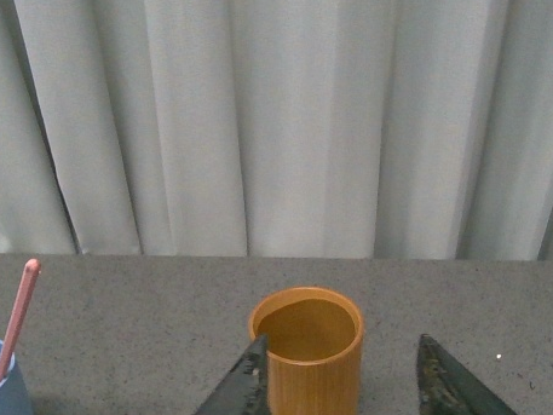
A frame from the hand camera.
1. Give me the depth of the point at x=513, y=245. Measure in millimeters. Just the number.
636
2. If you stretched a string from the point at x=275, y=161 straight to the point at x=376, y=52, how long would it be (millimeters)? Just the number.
171
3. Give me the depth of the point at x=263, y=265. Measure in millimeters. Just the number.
622
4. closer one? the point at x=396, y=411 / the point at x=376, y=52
point at x=396, y=411
